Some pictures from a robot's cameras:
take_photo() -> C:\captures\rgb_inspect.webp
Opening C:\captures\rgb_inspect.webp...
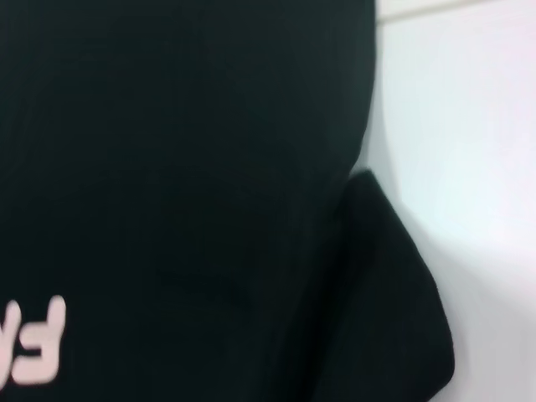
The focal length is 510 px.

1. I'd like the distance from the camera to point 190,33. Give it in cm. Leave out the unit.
36.3
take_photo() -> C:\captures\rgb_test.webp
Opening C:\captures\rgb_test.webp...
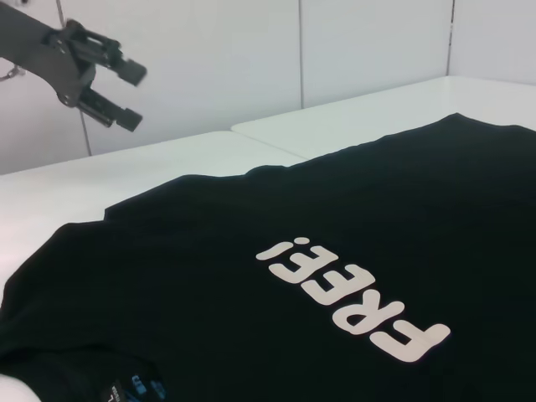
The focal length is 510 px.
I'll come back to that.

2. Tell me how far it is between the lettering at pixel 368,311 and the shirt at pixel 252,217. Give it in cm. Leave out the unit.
18.5
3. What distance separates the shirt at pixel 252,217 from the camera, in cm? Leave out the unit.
51.0
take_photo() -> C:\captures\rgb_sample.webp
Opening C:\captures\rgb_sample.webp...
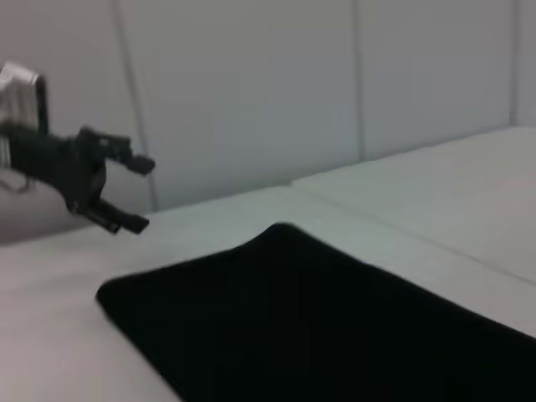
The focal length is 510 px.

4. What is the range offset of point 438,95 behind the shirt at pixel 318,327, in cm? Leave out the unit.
58.5
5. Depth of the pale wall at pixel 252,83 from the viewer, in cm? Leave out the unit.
84.2
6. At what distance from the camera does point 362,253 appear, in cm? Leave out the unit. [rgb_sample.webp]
56.7
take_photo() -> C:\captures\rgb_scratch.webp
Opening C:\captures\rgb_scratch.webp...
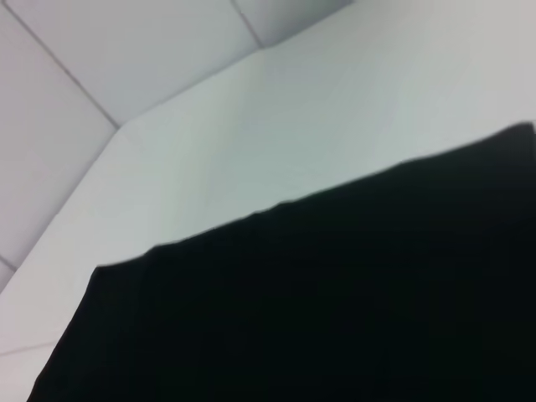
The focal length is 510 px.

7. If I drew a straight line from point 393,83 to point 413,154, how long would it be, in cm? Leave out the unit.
14.6
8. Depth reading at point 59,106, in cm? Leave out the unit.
103.3
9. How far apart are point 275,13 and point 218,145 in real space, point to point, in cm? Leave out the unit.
29.0
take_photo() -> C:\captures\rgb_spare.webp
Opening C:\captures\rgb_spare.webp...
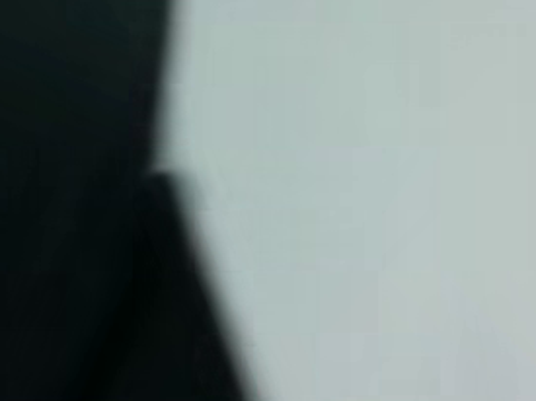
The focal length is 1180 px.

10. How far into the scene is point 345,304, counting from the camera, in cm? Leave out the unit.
33.3
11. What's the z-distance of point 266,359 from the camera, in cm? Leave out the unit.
33.7
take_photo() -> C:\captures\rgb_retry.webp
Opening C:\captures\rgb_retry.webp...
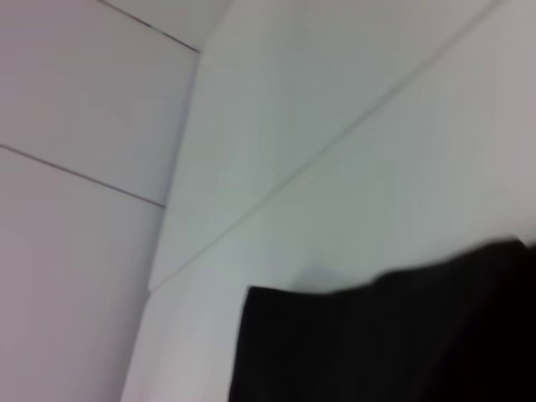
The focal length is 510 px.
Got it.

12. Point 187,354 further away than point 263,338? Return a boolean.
True
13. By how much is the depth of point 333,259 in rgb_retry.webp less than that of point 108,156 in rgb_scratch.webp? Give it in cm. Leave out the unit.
66.8
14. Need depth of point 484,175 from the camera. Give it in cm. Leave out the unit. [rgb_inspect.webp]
24.0
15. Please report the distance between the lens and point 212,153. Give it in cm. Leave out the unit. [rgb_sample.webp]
84.1
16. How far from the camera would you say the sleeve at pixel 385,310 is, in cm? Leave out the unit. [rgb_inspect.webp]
23.1
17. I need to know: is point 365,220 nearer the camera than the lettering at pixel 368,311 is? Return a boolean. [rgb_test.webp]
False
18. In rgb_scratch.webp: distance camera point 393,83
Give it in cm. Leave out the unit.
57.0
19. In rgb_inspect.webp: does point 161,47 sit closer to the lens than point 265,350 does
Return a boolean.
False
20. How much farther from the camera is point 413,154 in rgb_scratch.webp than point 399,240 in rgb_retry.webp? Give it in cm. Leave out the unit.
13.0
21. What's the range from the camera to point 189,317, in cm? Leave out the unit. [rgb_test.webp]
36.4
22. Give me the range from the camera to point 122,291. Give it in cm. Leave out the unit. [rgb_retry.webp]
86.2
